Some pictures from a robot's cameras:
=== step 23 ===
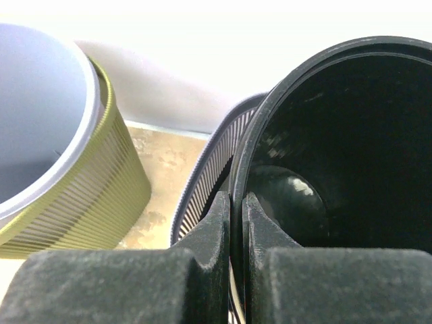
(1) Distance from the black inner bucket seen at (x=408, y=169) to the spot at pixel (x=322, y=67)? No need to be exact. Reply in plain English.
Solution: Around 12 centimeters.
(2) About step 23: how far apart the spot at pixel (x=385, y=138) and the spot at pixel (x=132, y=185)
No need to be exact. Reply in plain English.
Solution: About 36 centimeters apart.
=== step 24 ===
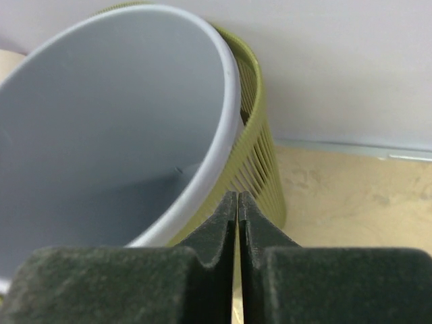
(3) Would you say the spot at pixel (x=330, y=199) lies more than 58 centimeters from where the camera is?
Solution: no
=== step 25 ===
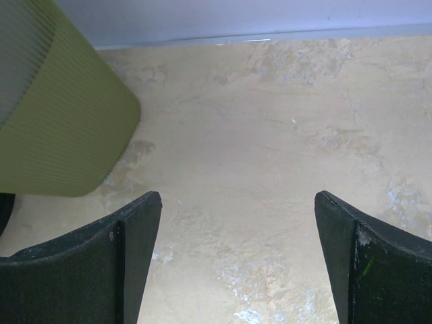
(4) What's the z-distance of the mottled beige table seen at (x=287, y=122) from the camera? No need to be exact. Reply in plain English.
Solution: I'd estimate 43 centimeters.
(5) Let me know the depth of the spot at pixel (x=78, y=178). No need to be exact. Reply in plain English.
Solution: Around 42 centimeters.
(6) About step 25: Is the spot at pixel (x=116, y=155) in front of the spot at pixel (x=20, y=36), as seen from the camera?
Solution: no
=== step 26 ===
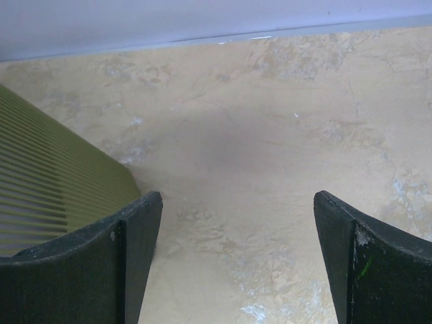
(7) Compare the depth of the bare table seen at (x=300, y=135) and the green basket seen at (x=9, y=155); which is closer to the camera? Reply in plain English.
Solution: Should be the green basket.
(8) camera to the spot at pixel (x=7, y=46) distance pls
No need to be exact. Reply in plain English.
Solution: About 58 centimeters.
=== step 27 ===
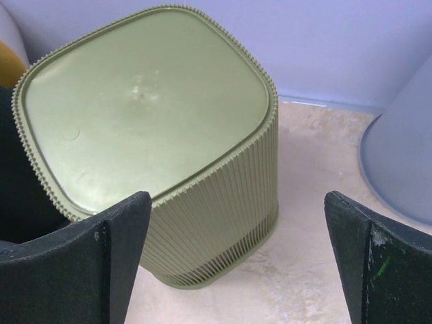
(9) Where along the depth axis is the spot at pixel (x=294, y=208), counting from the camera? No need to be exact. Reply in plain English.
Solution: Around 50 centimeters.
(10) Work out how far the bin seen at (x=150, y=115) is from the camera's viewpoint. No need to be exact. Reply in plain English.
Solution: Maybe 25 centimeters.
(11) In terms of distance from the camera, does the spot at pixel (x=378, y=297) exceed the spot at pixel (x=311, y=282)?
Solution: no
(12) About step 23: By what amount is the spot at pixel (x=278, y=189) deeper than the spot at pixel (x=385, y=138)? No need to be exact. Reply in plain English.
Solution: About 3 centimeters.
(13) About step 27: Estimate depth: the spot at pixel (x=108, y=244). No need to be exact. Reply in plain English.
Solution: I'd estimate 10 centimeters.
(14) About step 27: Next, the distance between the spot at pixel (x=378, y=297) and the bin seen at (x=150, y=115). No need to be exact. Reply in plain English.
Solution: Best guess: 21 centimeters.
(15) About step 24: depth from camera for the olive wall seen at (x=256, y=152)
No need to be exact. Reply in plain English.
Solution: I'd say 22 centimeters.
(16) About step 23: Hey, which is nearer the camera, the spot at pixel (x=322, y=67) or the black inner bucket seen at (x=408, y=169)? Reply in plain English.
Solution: The nearer one is the spot at pixel (x=322, y=67).
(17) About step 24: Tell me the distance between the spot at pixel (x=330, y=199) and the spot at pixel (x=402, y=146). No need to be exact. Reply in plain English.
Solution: I'd say 14 centimeters.
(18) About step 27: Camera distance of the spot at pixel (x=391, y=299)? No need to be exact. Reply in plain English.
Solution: 8 centimeters, roughly.
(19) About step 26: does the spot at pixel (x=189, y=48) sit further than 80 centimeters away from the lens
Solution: no
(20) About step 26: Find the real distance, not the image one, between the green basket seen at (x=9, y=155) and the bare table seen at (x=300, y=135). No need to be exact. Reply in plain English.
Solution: Around 34 centimeters, point to point.
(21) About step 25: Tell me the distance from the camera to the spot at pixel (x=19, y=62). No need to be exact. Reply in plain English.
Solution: That's 27 centimeters.
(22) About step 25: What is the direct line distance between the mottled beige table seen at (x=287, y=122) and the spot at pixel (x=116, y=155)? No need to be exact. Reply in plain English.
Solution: Approximately 27 centimeters.
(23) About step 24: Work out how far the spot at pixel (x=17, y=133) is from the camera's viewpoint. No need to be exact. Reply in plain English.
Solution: It's 29 centimeters away.
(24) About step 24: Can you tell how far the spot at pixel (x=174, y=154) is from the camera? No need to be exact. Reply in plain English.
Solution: Roughly 44 centimeters from the viewpoint.
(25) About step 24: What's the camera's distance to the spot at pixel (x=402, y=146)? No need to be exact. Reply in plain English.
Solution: The camera is 43 centimeters from the spot at pixel (x=402, y=146).
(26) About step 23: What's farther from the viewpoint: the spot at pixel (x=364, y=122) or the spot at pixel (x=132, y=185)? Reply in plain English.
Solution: My answer is the spot at pixel (x=132, y=185).
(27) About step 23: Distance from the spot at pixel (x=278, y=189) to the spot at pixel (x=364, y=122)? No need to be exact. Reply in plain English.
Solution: Somewhere around 8 centimeters.
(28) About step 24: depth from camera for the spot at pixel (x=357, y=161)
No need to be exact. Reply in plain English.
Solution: It's roughly 45 centimeters from the lens.
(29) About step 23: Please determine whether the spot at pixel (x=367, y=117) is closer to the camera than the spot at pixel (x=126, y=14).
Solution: yes
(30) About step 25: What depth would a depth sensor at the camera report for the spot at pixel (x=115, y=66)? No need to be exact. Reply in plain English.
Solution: Somewhere near 52 centimeters.
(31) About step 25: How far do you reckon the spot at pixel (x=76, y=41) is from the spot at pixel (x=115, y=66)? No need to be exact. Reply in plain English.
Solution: About 21 centimeters, straight-line.
